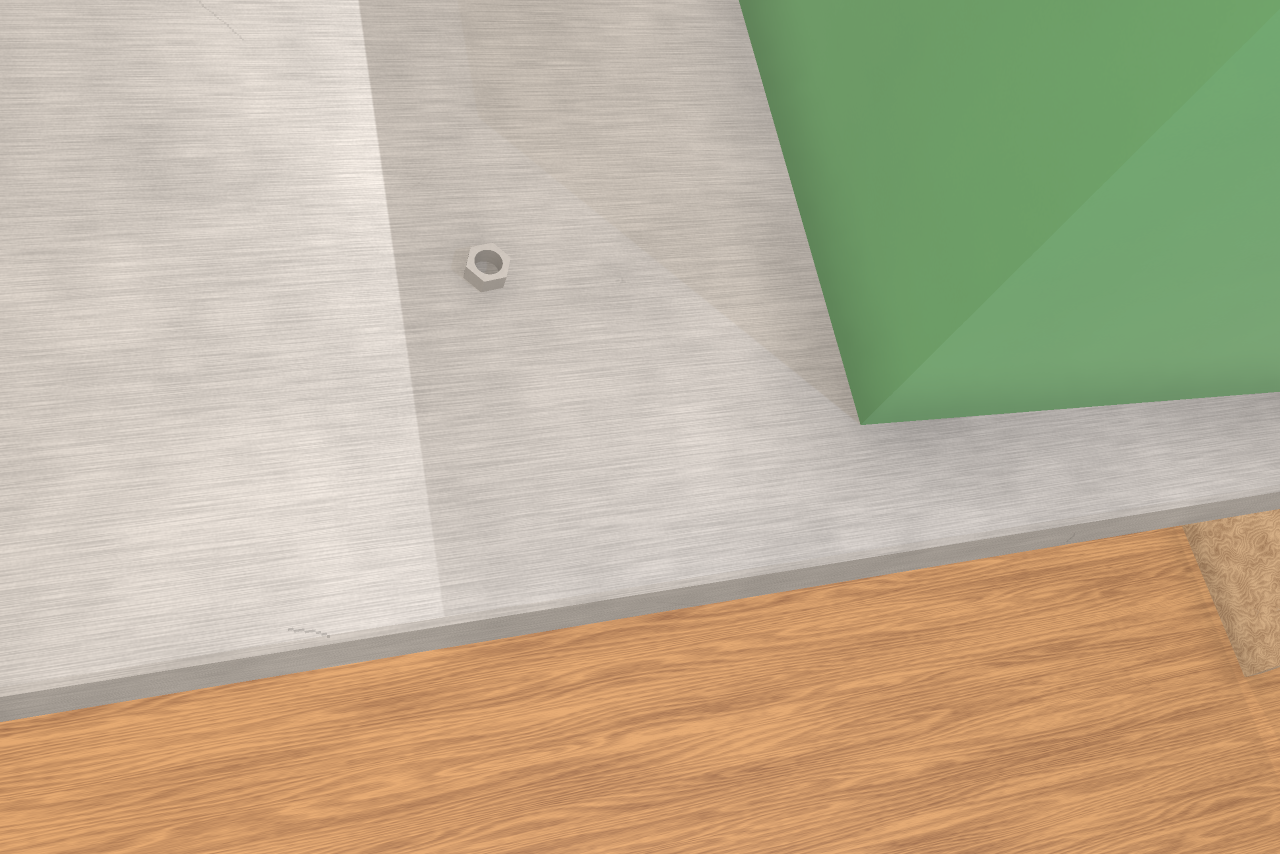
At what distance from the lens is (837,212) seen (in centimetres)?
40.7

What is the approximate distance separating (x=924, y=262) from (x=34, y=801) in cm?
77.9

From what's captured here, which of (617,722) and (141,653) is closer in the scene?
(141,653)

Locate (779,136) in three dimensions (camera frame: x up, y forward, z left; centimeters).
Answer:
(10.5, 44.3, -5.0)

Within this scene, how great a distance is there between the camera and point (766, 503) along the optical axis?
381mm

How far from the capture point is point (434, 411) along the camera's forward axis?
36.4cm

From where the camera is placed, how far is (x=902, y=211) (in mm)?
368

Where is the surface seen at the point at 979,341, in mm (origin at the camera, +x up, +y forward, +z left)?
(25, 357, -98)

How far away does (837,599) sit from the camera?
109.5cm

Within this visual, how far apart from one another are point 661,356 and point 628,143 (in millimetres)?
83

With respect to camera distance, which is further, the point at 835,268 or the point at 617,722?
the point at 617,722

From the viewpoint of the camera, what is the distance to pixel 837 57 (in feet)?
1.309

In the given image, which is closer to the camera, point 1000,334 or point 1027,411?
point 1000,334

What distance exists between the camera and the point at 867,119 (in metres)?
0.384

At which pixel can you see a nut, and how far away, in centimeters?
(488,256), 38.8 centimeters

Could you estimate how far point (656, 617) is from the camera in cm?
104.3

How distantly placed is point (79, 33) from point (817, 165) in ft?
0.788

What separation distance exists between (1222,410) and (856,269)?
0.156 m
